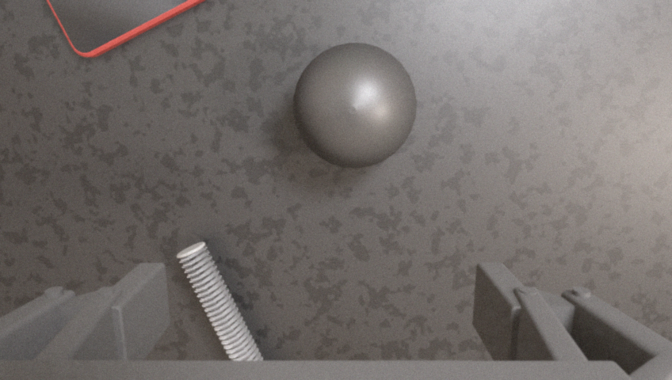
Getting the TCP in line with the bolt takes 7 centimetres to the left and 7 centimetres down.
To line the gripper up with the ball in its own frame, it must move 6 centimetres up.
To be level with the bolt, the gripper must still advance 12 centimetres.
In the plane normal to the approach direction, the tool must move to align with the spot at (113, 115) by 14 centimetres to the left and 5 centimetres up.
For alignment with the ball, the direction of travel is right.
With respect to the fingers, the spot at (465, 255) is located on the right.
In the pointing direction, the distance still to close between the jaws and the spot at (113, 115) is 15 centimetres.
